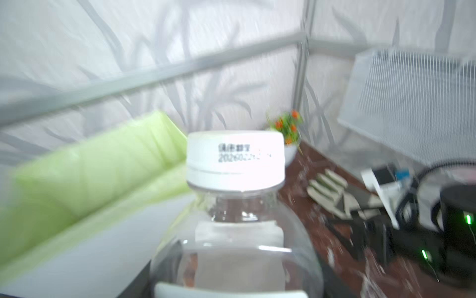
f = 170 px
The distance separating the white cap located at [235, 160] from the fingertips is 5.4 cm.
